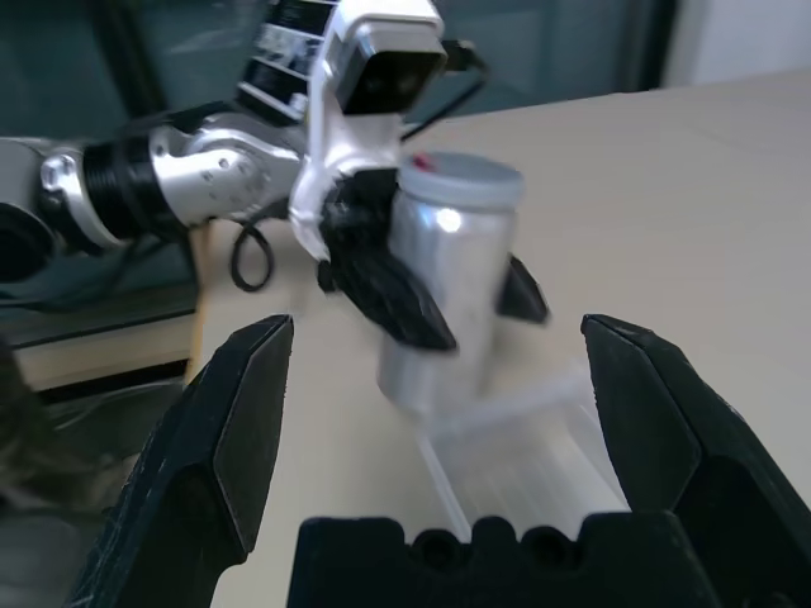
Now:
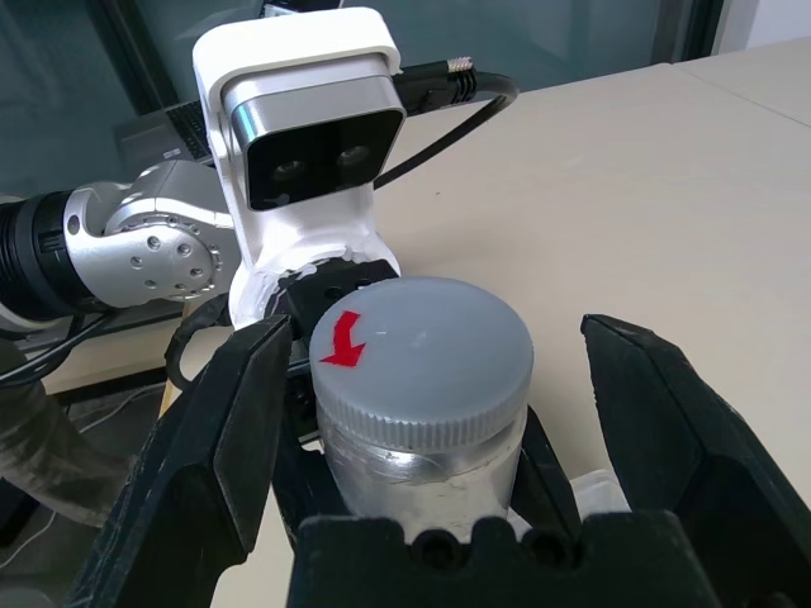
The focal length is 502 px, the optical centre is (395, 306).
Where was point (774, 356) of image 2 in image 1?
[692, 291]
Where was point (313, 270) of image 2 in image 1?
[352, 172]
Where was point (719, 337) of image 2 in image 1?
[651, 280]
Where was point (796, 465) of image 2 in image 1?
[704, 357]
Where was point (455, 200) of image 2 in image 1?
hidden
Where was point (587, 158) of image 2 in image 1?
[547, 161]
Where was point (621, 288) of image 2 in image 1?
[575, 249]
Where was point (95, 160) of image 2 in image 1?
hidden
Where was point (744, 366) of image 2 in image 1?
[670, 298]
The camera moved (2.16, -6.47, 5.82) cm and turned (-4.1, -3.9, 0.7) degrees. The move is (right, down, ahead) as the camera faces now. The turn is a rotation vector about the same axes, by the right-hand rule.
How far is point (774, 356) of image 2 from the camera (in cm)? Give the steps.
In image 1: (692, 291)
Lens distortion: small
Corrected for the turn = (692, 291) rotated by (4.1, 3.9, -0.7) degrees = (741, 249)
Shift in y = 249 − 356 = -107 px
Pixels from centre = 249 − 306 = -57 px
Depth = (focal length × move down − pixels from centre × move ahead) ÷ shift = (502 × (-6.47) − (-57) × 5.82) ÷ (-107) = (-3247.94 − (-331.74)) ÷ (-107) = -2916.2 ÷ (-107) = 27.3 cm
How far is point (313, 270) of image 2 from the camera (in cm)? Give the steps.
In image 1: (352, 172)
Lens distortion: small
Corrected for the turn = (352, 172) rotated by (4.1, 3.9, -0.7) degrees = (384, 134)
Shift in y = 134 − 270 = -136 px
Pixels from centre = 134 − 306 = -172 px
Depth = (focal length × move down − pixels from centre × move ahead) ÷ shift = (502 × (-6.47) − (-172) × 5.82) ÷ (-136) = (-3247.94 − (-1001.04)) ÷ (-136) = -2246.9 ÷ (-136) = 16.5 cm
